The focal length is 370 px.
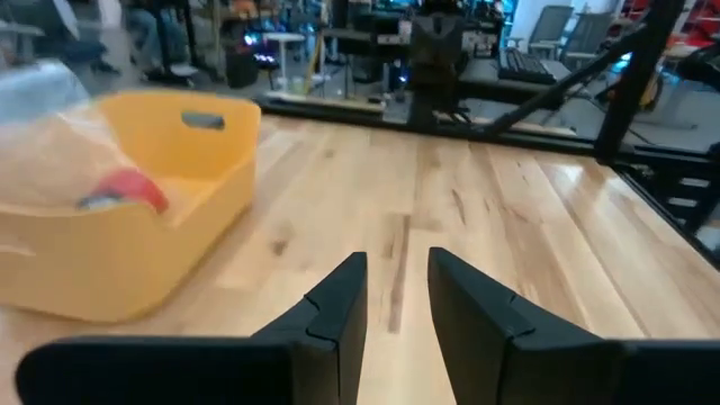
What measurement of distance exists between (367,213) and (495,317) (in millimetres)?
429

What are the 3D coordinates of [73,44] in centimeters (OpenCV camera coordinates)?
(-290.0, -162.2, 361.9)

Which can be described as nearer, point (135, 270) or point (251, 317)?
point (135, 270)

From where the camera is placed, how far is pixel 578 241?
0.472 m

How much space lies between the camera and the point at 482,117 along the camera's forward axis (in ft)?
2.703

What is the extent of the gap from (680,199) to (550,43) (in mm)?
4374

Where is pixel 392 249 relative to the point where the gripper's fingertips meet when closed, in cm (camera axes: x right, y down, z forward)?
(2.5, 3.2, 32.3)

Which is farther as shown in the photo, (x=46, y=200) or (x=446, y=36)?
(x=446, y=36)

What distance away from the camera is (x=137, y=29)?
12.836 feet

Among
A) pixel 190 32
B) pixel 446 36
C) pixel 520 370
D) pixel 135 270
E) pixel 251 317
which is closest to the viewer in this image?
pixel 520 370

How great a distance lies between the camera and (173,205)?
46.5 centimetres

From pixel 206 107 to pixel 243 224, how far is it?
0.164 metres

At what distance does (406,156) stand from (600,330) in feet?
1.360

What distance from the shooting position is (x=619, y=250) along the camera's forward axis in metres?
0.461

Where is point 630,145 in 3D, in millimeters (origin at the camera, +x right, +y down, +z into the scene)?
(541, -122, 728)

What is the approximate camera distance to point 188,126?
492mm

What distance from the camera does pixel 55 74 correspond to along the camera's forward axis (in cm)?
38.3

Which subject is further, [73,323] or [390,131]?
[390,131]

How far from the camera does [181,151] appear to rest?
0.507 metres

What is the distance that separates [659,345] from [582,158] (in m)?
0.827

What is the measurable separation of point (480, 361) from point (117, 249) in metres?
0.287

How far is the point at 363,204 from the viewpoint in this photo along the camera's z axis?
1.689 feet

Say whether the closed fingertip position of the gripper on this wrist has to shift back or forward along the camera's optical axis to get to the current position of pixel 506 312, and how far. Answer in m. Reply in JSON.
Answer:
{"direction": "back", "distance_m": 0.042}

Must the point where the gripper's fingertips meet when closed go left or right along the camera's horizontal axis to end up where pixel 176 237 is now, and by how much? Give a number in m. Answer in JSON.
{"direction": "left", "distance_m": 0.167}

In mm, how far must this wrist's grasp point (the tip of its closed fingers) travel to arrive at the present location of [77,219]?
246

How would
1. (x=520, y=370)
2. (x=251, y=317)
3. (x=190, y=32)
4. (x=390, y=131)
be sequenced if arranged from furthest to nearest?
(x=190, y=32)
(x=390, y=131)
(x=251, y=317)
(x=520, y=370)

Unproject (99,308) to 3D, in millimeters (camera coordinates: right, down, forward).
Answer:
(-215, 84, 295)
